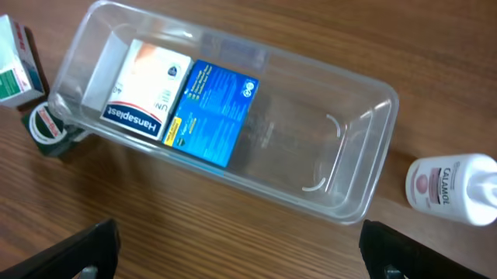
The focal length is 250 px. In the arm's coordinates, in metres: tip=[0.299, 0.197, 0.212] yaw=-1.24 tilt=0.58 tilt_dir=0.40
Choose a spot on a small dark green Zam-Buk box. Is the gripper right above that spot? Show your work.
Small dark green Zam-Buk box: at (57, 136)
Going straight down, the gripper lands at: (254, 192)
Gap right in the picture ≈ -0.248 m
Gap up in the picture ≈ 0.068 m
Picture right, in the arm's axes = (cos(yaw), sin(yaw)) = (cos(-1.24), sin(-1.24)) = (0.325, -0.946)
Picture up, in the arm's axes = (-sin(yaw), cos(yaw)) = (0.946, 0.325)
Move = gap right × picture right + gap up × picture up = -0.248 × (0.325, -0.946) + 0.068 × (0.946, 0.325) = (-0.016, 0.257) m
New position = tip + move = (0.299, 0.197) + (-0.016, 0.257) = (0.283, 0.454) m
Distance to move = √((-0.016)² + 0.257²) = 0.257 m
Lined up (within 0.02 m)? 0.257 ≥ 0.02, so no
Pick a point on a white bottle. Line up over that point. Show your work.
White bottle: at (451, 181)
Going straight down, the gripper lands at: (254, 192)
Gap right in the picture ≈ 0.178 m
Gap up in the picture ≈ 0.016 m
Picture right, in the arm's axes = (cos(yaw), sin(yaw)) = (cos(-1.24), sin(-1.24)) = (0.325, -0.946)
Picture up, in the arm's axes = (-sin(yaw), cos(yaw)) = (0.946, 0.325)
Move = gap right × picture right + gap up × picture up = 0.178 × (0.325, -0.946) + 0.016 × (0.946, 0.325) = (0.073, -0.163) m
New position = tip + move = (0.299, 0.197) + (0.073, -0.163) = (0.372, 0.034) m
Distance to move = √(0.073² + (-0.163)²) = 0.179 m
Lined up before the move (within 0.02 m)? 0.179 ≥ 0.02, so no
